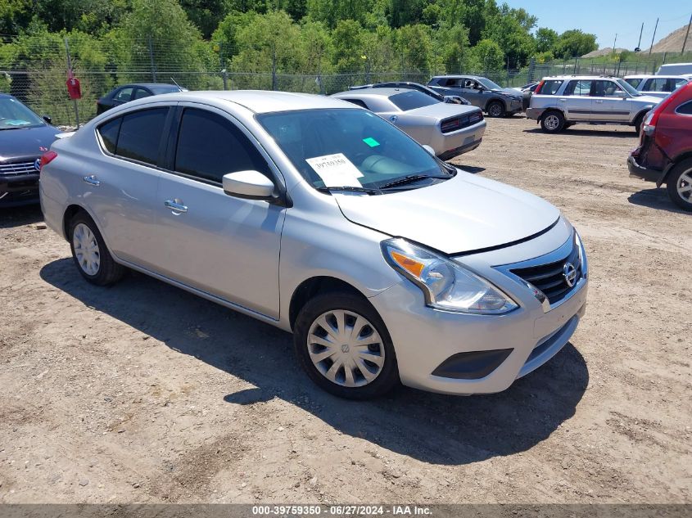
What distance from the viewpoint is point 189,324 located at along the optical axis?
454 centimetres

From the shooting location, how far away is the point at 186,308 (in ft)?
15.8

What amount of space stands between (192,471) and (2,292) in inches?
134

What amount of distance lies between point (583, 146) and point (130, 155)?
42.4 feet

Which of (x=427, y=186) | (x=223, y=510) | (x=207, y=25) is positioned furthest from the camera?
(x=207, y=25)

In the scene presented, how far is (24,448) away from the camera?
310 cm

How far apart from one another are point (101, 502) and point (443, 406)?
1929 mm

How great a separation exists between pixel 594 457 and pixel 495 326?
88cm

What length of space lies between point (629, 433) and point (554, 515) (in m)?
0.89

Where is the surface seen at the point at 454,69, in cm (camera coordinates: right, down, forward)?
(726, -1261, 3812)

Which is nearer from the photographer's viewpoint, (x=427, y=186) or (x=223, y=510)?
(x=223, y=510)

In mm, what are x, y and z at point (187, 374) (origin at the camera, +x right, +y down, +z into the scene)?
(-1061, 771, 3818)

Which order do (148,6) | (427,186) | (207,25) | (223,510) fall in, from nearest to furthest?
(223,510)
(427,186)
(148,6)
(207,25)

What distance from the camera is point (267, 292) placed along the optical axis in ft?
12.1

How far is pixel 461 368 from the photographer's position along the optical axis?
3.06 metres

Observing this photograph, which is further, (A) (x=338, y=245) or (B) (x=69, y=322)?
(B) (x=69, y=322)

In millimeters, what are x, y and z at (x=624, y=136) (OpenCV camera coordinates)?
(8325, -3673, 17094)

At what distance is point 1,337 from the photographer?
4348mm

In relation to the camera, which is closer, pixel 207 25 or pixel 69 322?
pixel 69 322

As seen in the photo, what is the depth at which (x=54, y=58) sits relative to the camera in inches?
719

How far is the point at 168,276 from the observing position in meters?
4.40

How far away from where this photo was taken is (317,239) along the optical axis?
335cm

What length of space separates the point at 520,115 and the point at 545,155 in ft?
41.7
